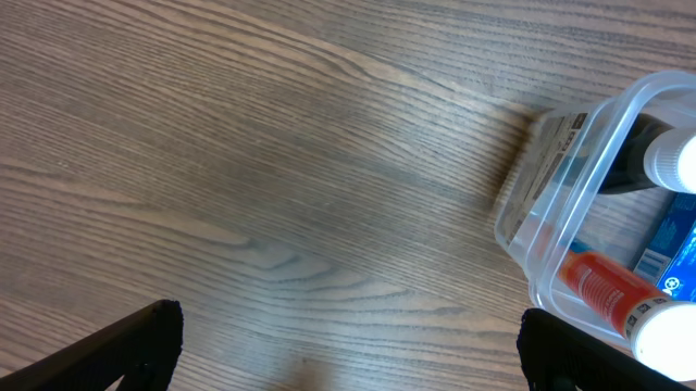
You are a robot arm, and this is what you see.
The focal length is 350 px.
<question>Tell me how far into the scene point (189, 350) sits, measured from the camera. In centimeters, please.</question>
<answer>It's about 30.7 centimeters away.</answer>
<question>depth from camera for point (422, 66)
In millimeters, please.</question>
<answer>255 millimeters, roughly.</answer>
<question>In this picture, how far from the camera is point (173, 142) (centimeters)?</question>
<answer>I'd say 27.2 centimeters.</answer>
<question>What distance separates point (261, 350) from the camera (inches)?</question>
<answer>The camera is 12.0 inches from point (261, 350).</answer>
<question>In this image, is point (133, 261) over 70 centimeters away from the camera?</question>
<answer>no</answer>
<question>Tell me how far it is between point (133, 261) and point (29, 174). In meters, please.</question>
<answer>Best guess: 0.106 meters.</answer>
